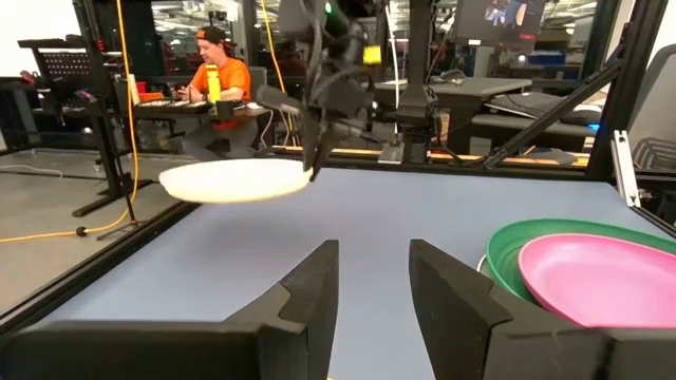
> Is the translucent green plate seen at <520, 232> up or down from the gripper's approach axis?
down
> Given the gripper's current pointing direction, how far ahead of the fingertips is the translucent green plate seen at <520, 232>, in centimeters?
about 27.8 centimeters
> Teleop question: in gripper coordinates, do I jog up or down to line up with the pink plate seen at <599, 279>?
down
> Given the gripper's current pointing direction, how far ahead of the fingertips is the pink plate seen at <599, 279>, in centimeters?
about 21.1 centimeters
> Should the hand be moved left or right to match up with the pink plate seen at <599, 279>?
right
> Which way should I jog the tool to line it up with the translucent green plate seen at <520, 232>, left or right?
right
